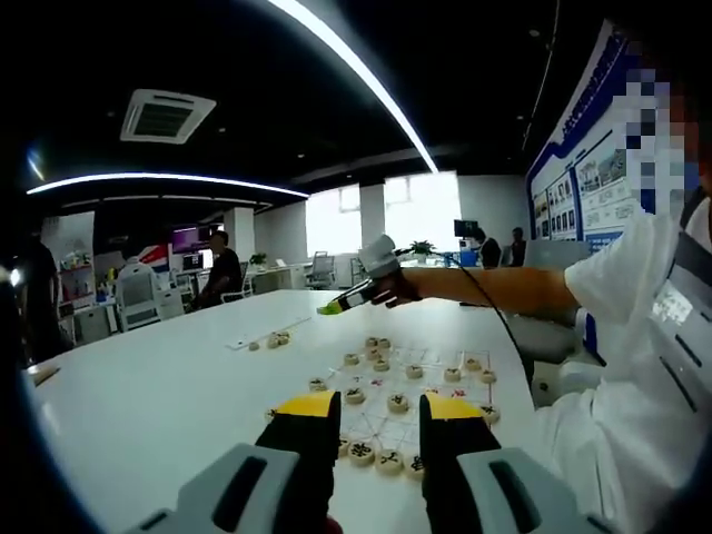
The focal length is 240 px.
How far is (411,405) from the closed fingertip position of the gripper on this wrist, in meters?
0.192

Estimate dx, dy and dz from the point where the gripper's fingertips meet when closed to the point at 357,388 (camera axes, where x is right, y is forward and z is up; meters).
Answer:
(-0.018, 0.184, -0.091)

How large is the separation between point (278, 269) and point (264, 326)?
360.9cm

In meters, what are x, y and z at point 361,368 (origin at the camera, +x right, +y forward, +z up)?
(-0.020, 0.389, -0.139)

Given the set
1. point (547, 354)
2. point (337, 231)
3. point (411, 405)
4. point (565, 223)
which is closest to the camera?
point (411, 405)

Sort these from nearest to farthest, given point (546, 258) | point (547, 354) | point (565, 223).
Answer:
point (547, 354), point (546, 258), point (565, 223)

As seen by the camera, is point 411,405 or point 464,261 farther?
point 464,261

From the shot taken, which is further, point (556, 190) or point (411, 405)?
point (556, 190)

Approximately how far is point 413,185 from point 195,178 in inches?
170.31

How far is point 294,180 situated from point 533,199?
15.983 feet

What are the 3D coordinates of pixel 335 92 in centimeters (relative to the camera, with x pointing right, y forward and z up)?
(-43.0, 200.7, 224.1)

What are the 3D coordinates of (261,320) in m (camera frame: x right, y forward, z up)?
(-0.357, 0.699, -0.108)

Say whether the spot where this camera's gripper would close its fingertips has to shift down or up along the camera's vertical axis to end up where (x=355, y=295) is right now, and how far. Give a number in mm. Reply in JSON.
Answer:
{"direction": "up", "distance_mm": 35}

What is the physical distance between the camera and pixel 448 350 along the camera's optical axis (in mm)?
436

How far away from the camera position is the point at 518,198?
3.779 m

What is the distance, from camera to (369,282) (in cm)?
48.2

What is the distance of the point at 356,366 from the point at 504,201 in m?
4.765

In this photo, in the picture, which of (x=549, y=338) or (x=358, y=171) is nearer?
(x=549, y=338)

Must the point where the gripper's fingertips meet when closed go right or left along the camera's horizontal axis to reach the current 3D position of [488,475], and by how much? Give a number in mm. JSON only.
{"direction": "right", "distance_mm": 36}

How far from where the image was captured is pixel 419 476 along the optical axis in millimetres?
158

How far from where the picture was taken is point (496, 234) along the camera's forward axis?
407.4cm

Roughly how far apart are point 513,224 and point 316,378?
475.2 centimetres

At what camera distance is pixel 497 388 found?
0.284 m

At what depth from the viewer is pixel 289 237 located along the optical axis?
6.037 m

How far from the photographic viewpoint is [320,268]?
4422mm

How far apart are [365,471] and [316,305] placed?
0.753 metres

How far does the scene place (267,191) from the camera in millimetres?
5253
